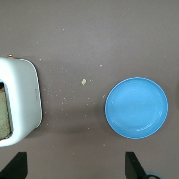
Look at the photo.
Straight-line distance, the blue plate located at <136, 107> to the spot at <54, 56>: thirty-two centimetres.
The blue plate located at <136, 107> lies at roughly fifty-five centimetres from the camera.
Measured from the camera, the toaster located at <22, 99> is forty-one centimetres away.
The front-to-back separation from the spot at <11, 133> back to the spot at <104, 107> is fifteen centimetres.
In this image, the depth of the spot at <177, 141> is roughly fifty-six centimetres.
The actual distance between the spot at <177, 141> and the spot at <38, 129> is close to forty-eight centimetres.
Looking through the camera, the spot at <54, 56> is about fifty-four centimetres away.
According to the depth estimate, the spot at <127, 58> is fifty-four centimetres from the camera.
